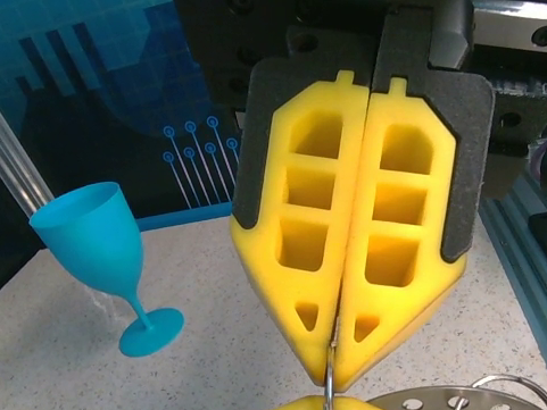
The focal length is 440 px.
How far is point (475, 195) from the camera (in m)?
0.090
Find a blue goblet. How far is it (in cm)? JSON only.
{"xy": [89, 227], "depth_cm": 37.7}
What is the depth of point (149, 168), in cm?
72.3
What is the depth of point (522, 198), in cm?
53.9
